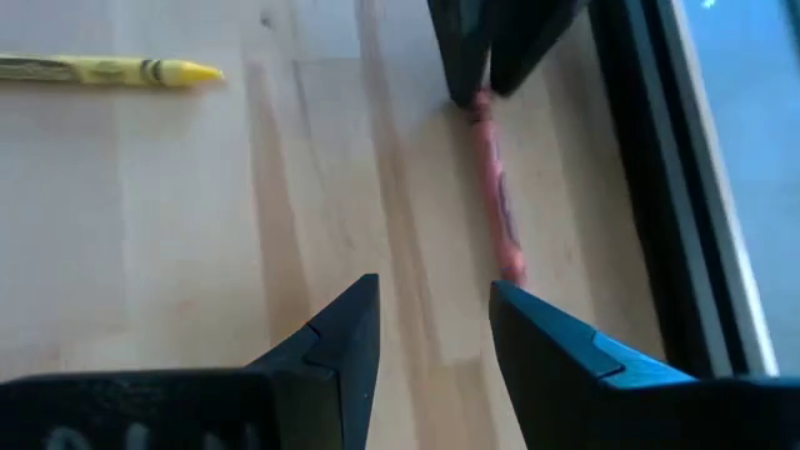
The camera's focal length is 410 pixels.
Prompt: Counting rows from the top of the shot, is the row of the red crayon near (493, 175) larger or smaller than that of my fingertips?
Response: Smaller

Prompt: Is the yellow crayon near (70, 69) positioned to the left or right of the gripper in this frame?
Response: Left

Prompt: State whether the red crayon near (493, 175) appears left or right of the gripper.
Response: Right

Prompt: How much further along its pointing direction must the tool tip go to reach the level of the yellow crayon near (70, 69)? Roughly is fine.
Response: 5 cm

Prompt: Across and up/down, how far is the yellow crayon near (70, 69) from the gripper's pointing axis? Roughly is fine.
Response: Left 12 cm, up 6 cm

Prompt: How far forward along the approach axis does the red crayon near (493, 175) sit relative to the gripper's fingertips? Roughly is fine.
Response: 5 cm

